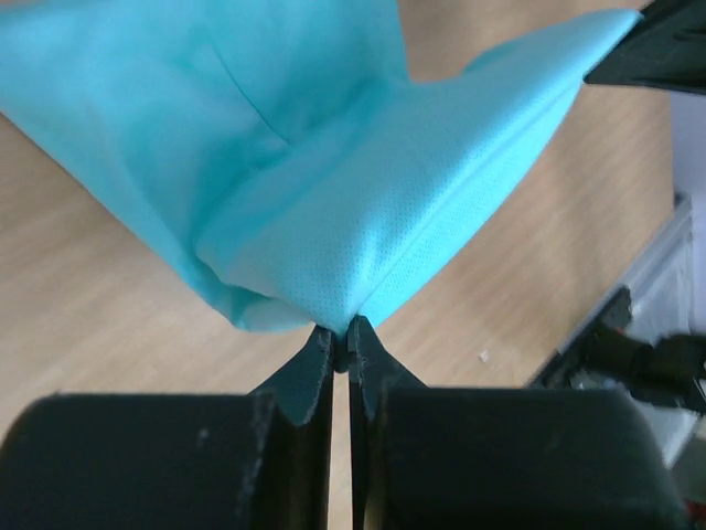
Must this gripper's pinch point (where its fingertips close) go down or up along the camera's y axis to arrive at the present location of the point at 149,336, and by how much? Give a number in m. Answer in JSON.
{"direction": "down", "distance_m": 0.024}

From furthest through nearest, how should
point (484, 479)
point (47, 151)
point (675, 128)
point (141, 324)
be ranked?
point (675, 128), point (141, 324), point (47, 151), point (484, 479)

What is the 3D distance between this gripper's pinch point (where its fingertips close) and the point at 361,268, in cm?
2.4

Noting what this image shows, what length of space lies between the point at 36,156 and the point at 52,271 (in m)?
0.06

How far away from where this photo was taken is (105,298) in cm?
24.4

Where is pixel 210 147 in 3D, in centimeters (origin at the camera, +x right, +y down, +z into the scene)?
(-8.5, -7.1, 25.4)

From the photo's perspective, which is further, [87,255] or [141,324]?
[141,324]

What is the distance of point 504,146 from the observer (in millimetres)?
167

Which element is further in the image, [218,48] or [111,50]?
[218,48]

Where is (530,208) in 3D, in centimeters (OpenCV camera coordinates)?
(18.2, -6.1, 44.7)

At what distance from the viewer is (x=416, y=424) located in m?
0.04

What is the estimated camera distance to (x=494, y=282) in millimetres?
441

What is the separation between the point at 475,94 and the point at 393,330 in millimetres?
233

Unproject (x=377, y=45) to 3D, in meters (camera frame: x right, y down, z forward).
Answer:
(0.016, -0.150, 0.292)

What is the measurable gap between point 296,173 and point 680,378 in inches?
18.27

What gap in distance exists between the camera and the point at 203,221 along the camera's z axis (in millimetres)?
256

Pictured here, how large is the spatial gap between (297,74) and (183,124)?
7.9cm

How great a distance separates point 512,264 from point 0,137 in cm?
41.9

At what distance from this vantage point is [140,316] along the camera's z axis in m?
0.26

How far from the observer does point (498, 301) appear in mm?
450

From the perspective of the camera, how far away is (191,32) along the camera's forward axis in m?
0.23

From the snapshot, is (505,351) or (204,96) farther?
(505,351)

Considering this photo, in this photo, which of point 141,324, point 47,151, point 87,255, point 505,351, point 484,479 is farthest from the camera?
point 505,351

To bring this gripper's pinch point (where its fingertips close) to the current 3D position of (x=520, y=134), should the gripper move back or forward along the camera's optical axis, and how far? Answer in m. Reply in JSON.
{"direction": "forward", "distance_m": 0.021}

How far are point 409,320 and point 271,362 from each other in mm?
131

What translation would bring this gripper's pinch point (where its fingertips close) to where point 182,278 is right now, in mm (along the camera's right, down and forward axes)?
(-100, -11, 110)

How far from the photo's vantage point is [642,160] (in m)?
0.56
